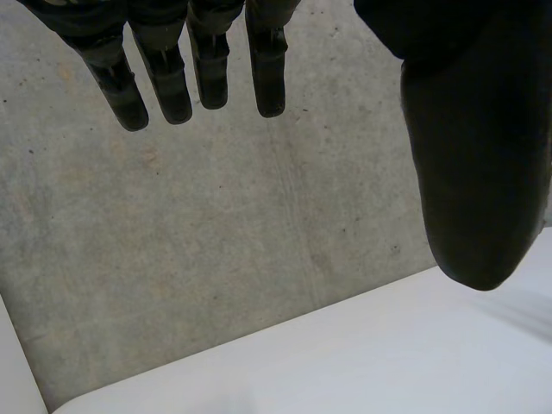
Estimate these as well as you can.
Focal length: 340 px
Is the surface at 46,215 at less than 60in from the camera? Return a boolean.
True
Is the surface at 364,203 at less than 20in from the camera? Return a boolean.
False
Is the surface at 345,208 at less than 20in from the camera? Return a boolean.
False
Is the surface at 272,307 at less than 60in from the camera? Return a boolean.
True
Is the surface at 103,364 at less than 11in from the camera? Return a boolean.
False
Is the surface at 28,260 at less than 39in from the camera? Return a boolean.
True
